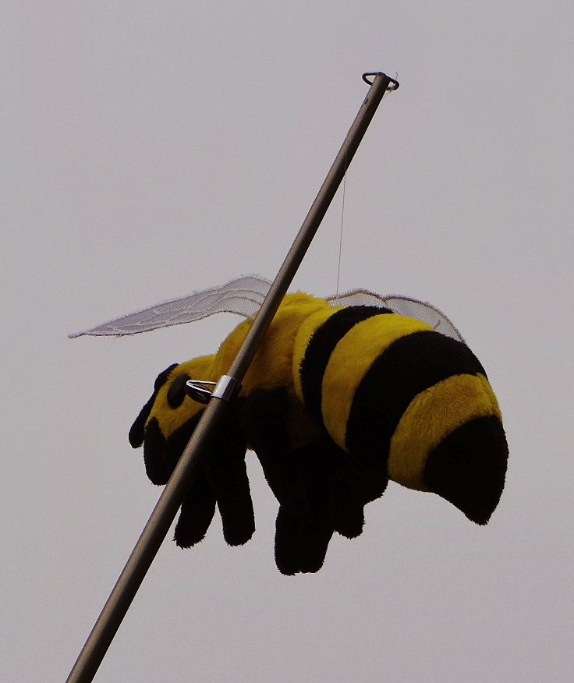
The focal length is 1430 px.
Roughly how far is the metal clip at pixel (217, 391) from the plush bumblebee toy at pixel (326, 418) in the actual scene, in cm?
12.7
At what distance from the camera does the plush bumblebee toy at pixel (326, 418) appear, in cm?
139.7
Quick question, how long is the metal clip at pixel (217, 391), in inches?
2.2
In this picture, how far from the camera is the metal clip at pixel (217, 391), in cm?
145.6
